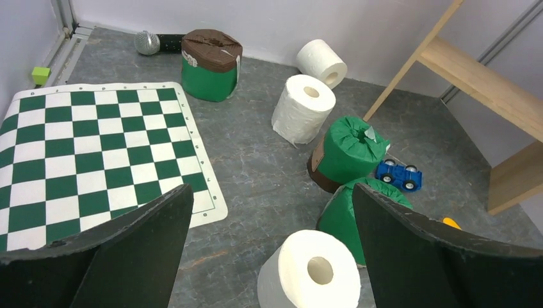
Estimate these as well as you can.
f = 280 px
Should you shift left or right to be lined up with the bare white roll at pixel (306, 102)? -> right
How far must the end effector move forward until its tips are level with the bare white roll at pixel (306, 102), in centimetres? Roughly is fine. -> 34 centimetres
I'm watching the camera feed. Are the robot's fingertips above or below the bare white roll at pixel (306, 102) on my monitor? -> below
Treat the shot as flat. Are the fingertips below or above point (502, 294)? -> above
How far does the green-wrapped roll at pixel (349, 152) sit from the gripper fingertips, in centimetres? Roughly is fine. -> 36 centimetres
